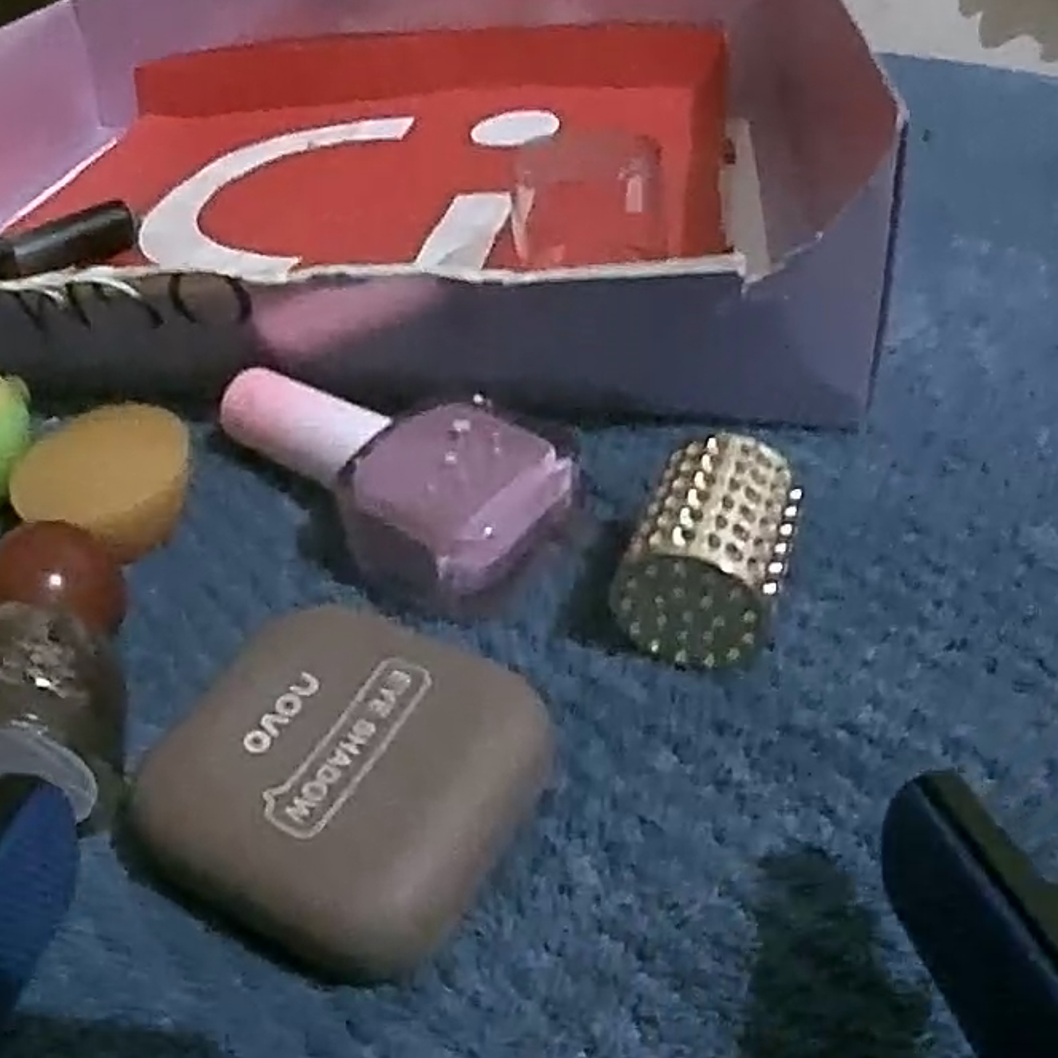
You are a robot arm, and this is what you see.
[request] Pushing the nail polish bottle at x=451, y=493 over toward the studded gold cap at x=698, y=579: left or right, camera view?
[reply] Right.
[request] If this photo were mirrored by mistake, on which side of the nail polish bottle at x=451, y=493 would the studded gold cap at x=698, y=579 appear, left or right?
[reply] Left.
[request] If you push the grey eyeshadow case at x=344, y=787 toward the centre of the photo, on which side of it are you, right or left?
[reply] Left.
